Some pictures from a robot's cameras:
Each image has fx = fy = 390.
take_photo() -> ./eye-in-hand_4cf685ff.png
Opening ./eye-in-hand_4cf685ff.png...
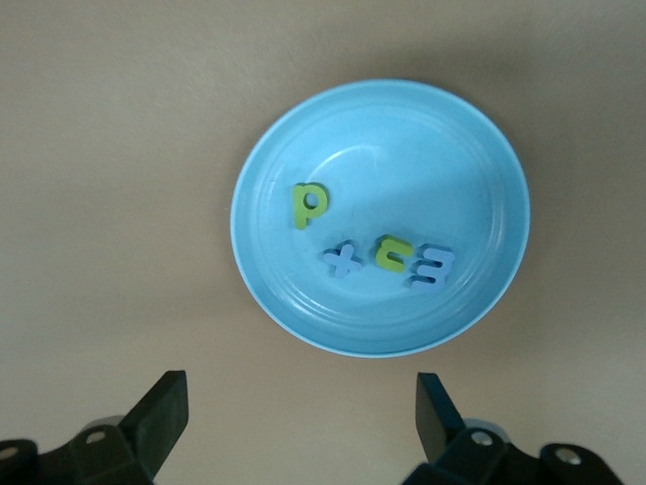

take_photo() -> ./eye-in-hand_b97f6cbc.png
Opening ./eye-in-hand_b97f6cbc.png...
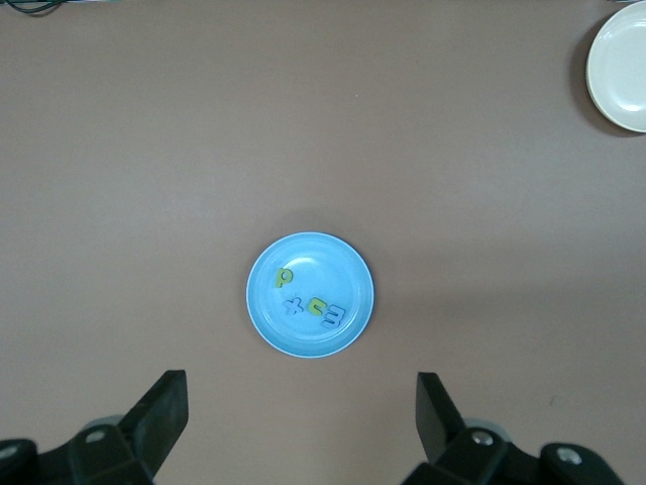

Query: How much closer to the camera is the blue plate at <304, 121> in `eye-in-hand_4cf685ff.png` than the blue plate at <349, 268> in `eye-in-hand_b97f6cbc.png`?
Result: 37.8 cm
